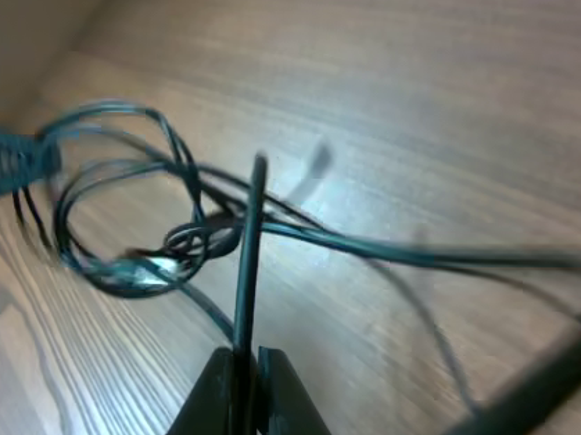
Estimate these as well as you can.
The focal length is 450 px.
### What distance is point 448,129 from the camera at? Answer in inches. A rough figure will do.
about 15 in

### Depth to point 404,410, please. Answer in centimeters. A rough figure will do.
about 31 cm

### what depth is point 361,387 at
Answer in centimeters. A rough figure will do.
about 33 cm

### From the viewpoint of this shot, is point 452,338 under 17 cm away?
no

